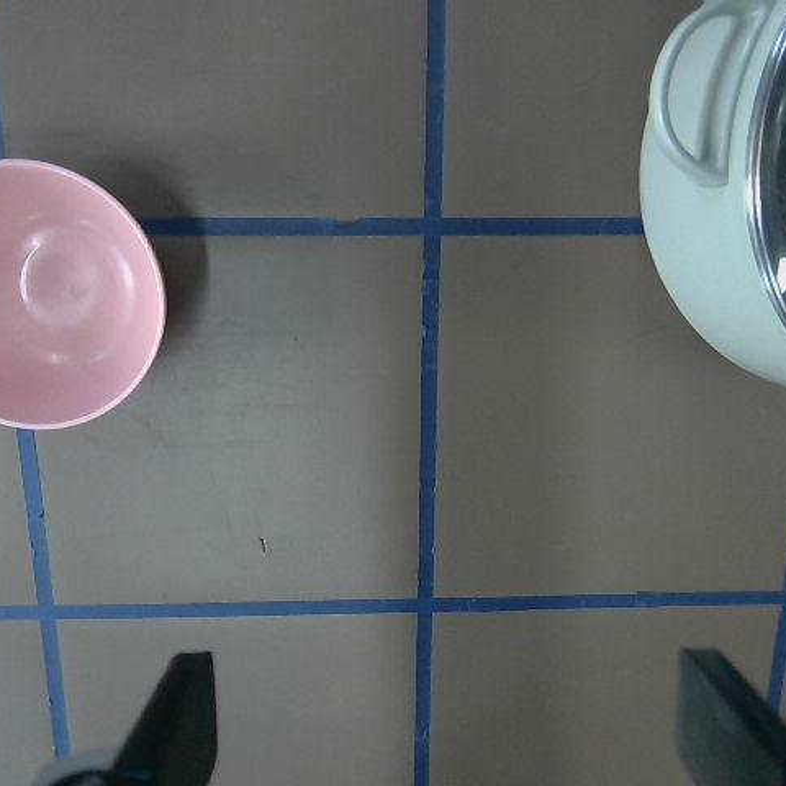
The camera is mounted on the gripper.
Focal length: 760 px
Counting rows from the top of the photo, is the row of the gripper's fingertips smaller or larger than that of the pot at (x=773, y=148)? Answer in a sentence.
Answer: The row number is larger for the gripper's fingertips.
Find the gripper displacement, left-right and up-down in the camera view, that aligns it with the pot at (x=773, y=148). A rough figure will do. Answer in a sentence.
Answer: The horizontal and vertical correction to target the pot at (x=773, y=148) is 15 centimetres to the right and 14 centimetres up.
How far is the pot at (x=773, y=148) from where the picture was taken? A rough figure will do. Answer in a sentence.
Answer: The pot at (x=773, y=148) has a depth from the camera of 31 centimetres.
